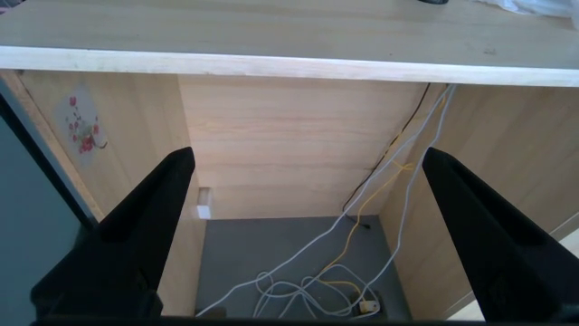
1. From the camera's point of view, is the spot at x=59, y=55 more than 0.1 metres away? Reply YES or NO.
YES
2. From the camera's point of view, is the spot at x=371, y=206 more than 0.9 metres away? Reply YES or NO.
YES
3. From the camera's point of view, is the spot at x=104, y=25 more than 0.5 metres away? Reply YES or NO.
NO
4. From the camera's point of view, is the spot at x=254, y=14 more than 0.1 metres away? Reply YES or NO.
YES
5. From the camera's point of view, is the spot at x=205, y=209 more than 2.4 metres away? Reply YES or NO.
NO
